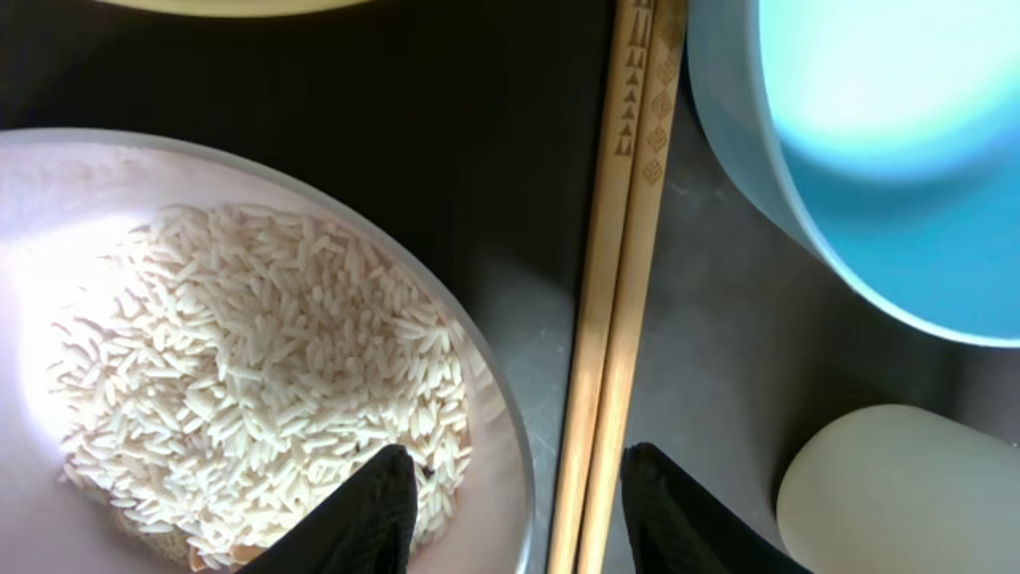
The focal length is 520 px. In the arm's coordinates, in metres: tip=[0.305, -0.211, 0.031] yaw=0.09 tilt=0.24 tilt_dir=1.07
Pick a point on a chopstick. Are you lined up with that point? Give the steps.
Chopstick: at (628, 55)
Where the gripper would land: (497, 418)
Offset right in the image ≈ 0.029 m
Offset up in the image ≈ 0.077 m
Image right, in the arm's axes = (cos(yaw), sin(yaw)) = (cos(0.09), sin(0.09)) = (0.996, 0.090)
Image up, in the arm's axes = (-sin(yaw), cos(yaw)) = (-0.090, 0.996)
Move = offset right * image right + offset up * image up = 0.029 * (0.996, 0.090) + 0.077 * (-0.090, 0.996) = (0.022, 0.079) m
Target = tip + move = (0.305, -0.211) + (0.022, 0.079) = (0.327, -0.132) m
Distance to move = sqrt(0.022^2 + 0.079^2) = 0.082 m
Lined up (within 0.02 m)? 0.082 >= 0.02, so no
